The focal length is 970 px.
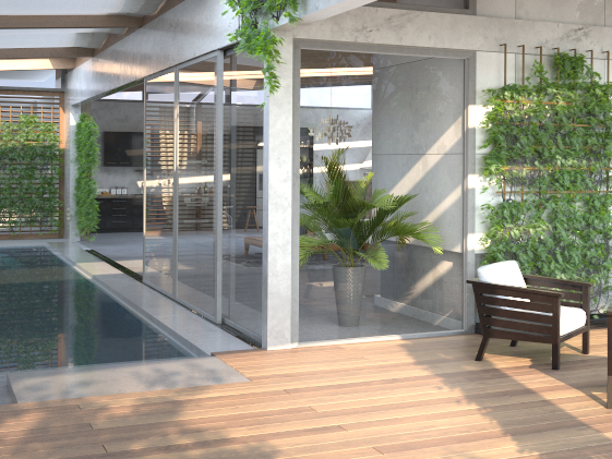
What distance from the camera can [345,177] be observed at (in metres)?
8.53

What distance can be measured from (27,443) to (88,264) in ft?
33.2

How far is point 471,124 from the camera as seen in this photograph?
350 inches

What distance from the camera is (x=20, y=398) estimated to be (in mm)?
6772

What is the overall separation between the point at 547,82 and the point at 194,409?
4.69m

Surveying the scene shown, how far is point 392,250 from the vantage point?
8729mm

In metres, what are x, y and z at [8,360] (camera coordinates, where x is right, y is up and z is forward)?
(-2.48, -1.08, 8.48)

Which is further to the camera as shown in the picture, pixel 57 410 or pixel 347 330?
pixel 347 330

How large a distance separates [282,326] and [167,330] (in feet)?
5.99

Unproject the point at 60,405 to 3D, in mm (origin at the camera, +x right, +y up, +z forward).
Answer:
(-1579, -1130, 6550)

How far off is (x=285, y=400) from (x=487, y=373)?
1676 mm

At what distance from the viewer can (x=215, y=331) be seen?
370 inches

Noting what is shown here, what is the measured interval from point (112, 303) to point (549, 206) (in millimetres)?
5443

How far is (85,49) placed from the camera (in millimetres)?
17110

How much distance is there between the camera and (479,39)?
8.85 meters

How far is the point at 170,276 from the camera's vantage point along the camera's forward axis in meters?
11.7

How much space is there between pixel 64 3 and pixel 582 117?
20.7 ft

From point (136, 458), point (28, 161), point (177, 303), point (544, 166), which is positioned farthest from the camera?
point (28, 161)

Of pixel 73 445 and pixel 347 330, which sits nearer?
pixel 73 445

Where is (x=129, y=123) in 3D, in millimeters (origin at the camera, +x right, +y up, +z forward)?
(-4102, 2482, 22942)

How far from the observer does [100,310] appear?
11.2 metres

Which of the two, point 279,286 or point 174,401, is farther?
point 279,286

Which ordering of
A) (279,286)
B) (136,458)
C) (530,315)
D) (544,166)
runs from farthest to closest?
(544,166) → (279,286) → (530,315) → (136,458)
